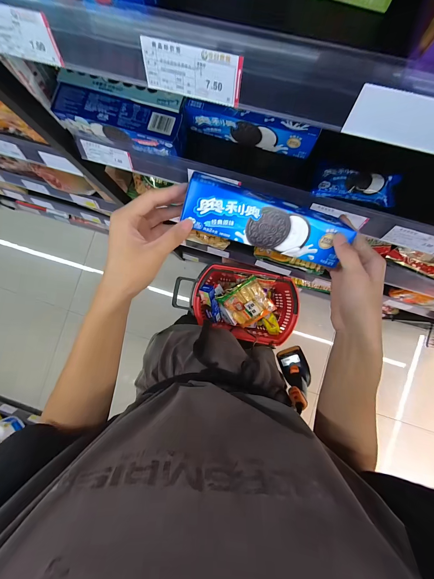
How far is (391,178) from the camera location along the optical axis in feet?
1.17

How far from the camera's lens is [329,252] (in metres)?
0.31

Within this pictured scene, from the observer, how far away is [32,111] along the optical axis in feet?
1.22

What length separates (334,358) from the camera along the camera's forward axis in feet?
1.09

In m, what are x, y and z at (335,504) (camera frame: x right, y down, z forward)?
(0.102, 0.185, 0.205)

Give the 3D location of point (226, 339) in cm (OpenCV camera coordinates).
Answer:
(2.0, 10.9, 51.7)

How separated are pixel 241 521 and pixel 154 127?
0.48 m

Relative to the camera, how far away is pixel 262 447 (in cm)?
25.6

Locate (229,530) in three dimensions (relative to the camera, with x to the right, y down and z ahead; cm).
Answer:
(0.9, 17.9, 17.8)

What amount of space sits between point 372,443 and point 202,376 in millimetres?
262

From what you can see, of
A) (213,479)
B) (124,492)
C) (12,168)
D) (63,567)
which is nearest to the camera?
(63,567)

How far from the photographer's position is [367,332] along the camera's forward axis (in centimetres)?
27.6

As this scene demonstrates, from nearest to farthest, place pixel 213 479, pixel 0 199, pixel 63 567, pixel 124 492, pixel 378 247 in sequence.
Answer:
1. pixel 63 567
2. pixel 124 492
3. pixel 213 479
4. pixel 378 247
5. pixel 0 199

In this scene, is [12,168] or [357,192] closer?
[357,192]

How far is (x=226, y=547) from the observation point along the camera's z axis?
16.8 cm

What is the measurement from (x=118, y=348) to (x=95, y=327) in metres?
0.06

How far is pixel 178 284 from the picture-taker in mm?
1114

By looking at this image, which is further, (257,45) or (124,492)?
(257,45)

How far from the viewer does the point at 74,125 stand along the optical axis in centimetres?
40.2

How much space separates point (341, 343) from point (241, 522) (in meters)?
0.22

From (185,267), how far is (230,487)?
1.34m

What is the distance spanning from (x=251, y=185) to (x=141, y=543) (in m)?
0.44

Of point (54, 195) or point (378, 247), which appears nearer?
point (378, 247)
